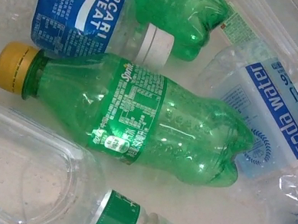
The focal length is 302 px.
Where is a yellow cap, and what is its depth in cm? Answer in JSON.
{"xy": [13, 68], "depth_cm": 16.6}
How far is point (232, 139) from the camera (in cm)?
19.2
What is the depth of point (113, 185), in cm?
20.7
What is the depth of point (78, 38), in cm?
18.8
